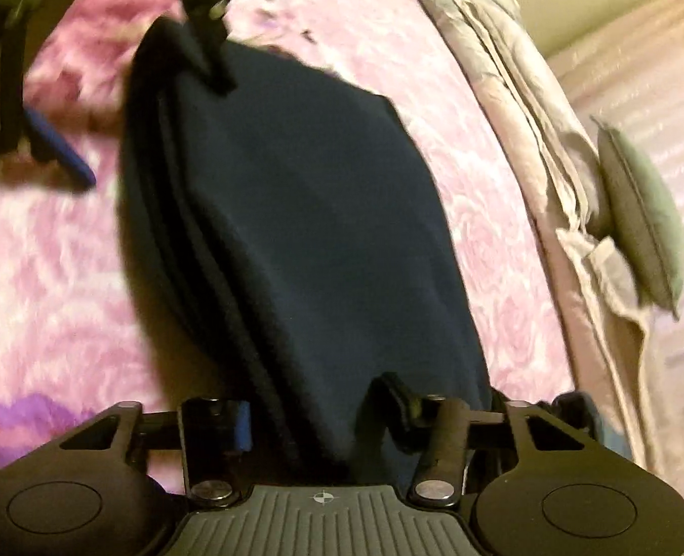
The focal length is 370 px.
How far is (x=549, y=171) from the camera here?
0.60 metres

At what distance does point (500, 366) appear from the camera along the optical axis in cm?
38.9

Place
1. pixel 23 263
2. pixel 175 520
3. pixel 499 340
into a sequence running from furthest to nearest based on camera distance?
pixel 499 340 → pixel 23 263 → pixel 175 520

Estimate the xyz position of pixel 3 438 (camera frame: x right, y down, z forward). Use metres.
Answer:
(-0.163, 0.078, 0.116)

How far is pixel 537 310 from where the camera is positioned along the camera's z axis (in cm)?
51.9

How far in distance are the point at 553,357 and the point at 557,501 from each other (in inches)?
21.80

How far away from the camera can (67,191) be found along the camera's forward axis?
17.6cm

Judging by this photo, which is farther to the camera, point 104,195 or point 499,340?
point 499,340

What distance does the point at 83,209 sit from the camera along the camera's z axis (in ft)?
0.59

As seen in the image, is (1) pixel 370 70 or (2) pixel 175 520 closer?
(2) pixel 175 520

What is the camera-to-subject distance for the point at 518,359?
42.8 centimetres

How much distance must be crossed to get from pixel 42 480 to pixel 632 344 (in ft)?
2.15

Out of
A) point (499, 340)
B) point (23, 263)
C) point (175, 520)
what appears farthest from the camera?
point (499, 340)

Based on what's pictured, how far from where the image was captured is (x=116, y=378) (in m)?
0.17

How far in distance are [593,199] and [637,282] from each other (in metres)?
0.17

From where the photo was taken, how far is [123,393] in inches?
6.49

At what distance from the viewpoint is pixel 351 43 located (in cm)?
44.9

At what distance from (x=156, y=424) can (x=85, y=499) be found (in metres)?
0.03

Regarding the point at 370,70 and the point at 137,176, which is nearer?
the point at 137,176

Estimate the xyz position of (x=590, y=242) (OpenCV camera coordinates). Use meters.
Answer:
(0.435, -0.064, 0.557)

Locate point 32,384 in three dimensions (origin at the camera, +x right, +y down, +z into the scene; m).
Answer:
(-0.153, 0.053, 0.137)

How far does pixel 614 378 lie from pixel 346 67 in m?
0.59

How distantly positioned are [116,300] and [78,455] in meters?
0.15
